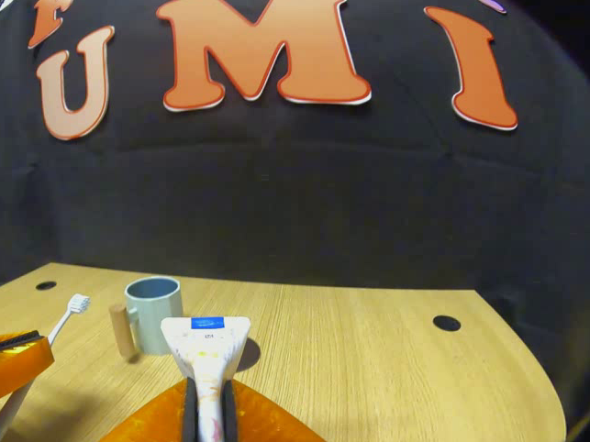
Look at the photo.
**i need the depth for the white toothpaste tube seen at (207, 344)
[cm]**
Depth: 13.7 cm.

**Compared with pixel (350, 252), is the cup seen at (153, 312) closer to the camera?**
Yep.

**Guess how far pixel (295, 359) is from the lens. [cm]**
Pixel (295, 359) sits about 33.9 cm away.

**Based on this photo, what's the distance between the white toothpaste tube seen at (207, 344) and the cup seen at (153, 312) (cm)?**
My estimate is 21.0 cm.

